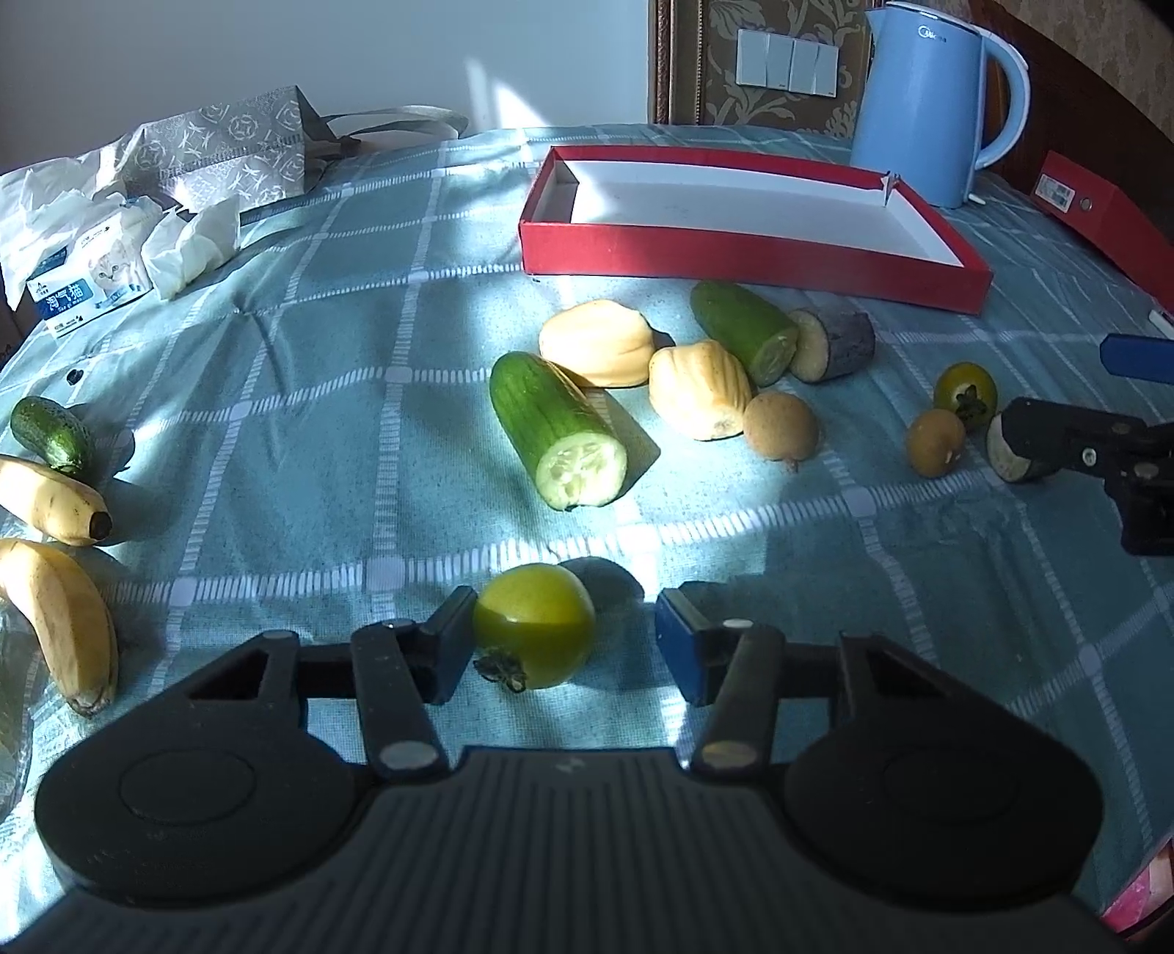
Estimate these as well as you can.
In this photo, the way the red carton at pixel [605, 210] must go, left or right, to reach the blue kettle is right.
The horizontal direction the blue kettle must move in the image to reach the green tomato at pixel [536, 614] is left.
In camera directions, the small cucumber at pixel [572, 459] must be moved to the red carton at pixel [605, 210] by 2.7 cm right, 19.0 cm up and 19.3 cm forward.
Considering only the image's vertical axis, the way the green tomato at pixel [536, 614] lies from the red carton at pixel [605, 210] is down.
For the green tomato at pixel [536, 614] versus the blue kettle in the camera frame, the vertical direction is down.
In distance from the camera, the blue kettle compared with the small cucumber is farther.
